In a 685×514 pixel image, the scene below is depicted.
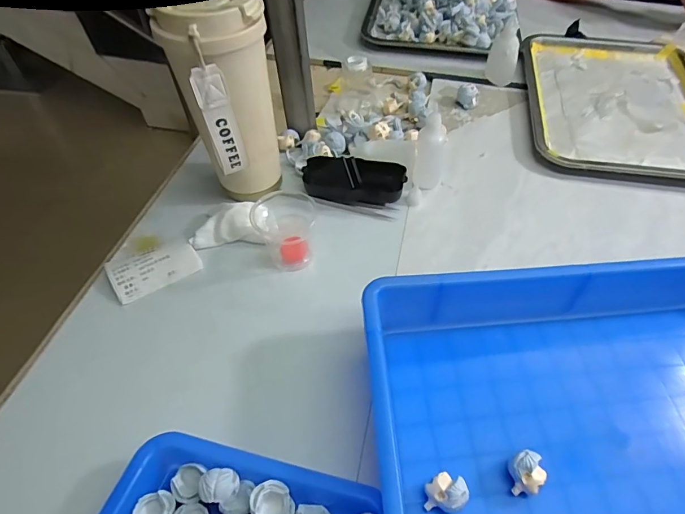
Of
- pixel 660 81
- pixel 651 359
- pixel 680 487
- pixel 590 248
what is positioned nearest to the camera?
pixel 680 487

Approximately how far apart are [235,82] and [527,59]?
0.50 m

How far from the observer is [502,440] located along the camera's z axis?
0.970 ft

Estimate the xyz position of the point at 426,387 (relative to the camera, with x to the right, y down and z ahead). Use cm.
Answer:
(6.8, 10.4, 32.5)

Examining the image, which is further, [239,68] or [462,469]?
[239,68]

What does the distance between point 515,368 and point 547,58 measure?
0.57 metres

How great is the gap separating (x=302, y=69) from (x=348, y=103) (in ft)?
0.51

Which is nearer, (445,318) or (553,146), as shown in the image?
(445,318)

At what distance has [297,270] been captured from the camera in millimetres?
417

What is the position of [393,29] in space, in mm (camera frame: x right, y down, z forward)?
(89, -377, 725)

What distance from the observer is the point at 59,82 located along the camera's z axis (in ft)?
7.32

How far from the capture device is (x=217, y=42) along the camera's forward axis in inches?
13.82

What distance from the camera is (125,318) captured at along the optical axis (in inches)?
15.43

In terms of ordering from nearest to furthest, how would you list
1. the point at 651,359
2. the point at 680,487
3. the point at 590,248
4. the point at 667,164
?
the point at 680,487, the point at 651,359, the point at 590,248, the point at 667,164

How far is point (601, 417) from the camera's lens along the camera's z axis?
0.30 m

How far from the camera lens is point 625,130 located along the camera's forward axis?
54.7 cm

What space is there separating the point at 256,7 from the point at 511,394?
14.61 inches

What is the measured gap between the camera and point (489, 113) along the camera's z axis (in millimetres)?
589

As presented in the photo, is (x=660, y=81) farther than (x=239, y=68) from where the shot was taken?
Yes

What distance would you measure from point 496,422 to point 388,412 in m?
0.08

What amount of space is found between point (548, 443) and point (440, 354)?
0.10m

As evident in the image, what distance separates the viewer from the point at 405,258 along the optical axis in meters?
0.42

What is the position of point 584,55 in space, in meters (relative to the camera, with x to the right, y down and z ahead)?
(0.397, -0.328, 0.673)
